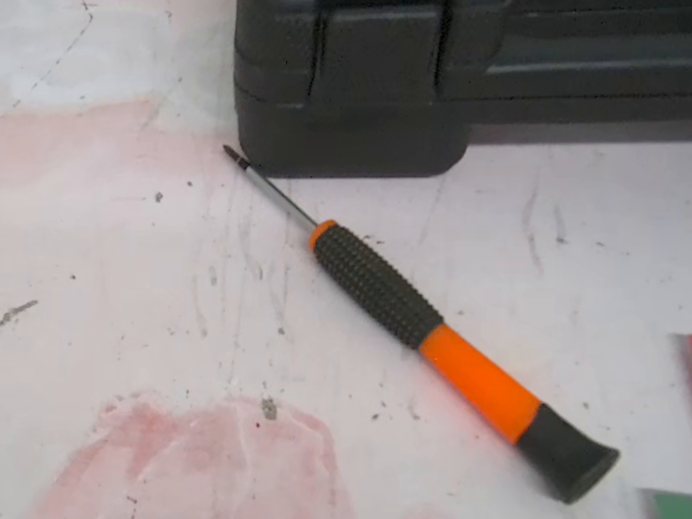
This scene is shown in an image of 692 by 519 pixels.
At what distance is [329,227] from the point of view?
7.95 inches

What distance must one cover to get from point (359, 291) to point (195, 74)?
121 millimetres

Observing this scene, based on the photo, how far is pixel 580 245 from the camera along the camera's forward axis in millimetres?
222

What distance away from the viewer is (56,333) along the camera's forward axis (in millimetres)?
179

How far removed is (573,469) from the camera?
6.30 inches

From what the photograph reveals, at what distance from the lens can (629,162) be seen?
247 mm

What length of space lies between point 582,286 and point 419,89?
0.07m

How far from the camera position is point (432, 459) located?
16.9cm

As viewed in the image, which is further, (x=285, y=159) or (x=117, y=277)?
(x=285, y=159)

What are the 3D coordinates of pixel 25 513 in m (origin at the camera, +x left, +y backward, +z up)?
(0.079, -0.143, -0.059)

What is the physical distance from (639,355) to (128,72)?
0.649 feet

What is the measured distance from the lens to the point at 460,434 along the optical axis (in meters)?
0.17

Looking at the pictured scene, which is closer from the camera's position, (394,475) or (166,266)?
(394,475)

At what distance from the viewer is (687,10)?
230mm

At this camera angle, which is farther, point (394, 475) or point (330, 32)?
point (330, 32)

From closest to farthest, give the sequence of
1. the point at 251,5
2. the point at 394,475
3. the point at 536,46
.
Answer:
the point at 394,475, the point at 251,5, the point at 536,46

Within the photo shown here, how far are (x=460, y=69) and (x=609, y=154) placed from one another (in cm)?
7.3

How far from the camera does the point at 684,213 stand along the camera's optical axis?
0.23 metres

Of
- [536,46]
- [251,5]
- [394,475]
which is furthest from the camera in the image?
[536,46]

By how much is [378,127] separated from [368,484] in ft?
0.33

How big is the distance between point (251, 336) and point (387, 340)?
0.04 metres

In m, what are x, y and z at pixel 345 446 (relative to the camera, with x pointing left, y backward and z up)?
(0.001, -0.168, -0.045)

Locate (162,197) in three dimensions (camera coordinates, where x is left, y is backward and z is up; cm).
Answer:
(6.3, -21.8, 2.0)
